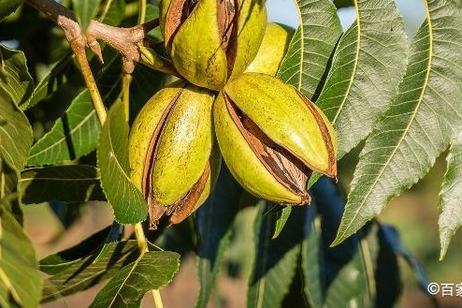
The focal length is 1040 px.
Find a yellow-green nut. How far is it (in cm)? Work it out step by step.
Pixel: (174, 151)
Edge pixels: (170, 220), (181, 81)
Span in the image = sqrt((181 - 170)^2 + (220 - 81)^2) = 139 px
Actual span ≈ 4.6 cm
Depth = focal length * actual span / span in the image = 1040 * 4.6 / 139 = 34.4 cm
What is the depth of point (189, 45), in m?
0.331
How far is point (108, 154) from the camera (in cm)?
32.7
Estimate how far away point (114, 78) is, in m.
0.421
